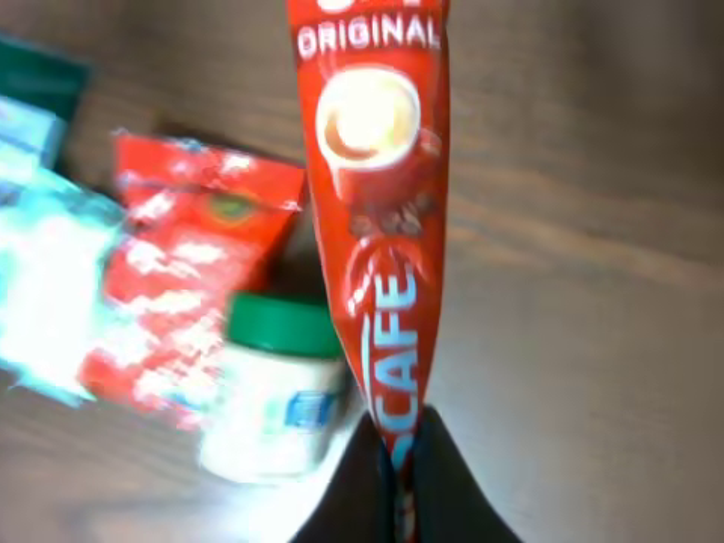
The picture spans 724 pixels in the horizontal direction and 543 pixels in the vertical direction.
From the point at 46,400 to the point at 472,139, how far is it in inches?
12.62

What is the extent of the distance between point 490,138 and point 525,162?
24 mm

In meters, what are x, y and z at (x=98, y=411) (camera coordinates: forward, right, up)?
(0.324, -0.169, -0.090)

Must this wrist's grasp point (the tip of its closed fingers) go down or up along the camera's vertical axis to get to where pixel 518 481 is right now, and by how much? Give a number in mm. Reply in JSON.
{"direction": "down", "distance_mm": 81}

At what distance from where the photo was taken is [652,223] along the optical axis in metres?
0.252

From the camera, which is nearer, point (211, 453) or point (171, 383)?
point (211, 453)

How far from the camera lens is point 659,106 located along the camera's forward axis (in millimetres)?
253

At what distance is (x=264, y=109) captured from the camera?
30.6 centimetres

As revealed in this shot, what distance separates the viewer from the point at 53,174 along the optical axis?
32.5cm

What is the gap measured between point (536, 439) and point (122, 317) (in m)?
0.241

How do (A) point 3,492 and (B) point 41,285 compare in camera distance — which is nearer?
(B) point 41,285

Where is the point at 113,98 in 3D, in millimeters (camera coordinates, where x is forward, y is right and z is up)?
(331, -164, 114)

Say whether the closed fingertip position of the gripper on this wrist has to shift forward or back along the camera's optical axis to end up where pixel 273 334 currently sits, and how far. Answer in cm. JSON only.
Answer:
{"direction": "forward", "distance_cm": 13.6}

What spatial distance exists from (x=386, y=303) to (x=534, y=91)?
0.776 feet

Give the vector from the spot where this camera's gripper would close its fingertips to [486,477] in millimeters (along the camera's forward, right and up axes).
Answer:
(172, 64, -79)

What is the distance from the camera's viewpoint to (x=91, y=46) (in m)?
0.336

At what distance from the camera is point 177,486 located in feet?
1.014

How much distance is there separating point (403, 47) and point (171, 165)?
25.2 centimetres

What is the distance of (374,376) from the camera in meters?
0.080

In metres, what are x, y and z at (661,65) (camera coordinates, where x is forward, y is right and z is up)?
(0.254, 0.162, 0.112)

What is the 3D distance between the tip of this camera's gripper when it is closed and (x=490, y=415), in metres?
0.191

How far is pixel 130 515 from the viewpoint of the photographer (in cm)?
31.6

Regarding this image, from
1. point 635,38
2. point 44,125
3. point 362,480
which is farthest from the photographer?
point 44,125

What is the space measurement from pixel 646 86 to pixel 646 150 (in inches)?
1.37

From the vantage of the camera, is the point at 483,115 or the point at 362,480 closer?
the point at 362,480

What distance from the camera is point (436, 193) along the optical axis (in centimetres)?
7.9

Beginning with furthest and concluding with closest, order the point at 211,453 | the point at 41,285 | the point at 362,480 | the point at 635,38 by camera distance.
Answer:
the point at 41,285 → the point at 635,38 → the point at 211,453 → the point at 362,480
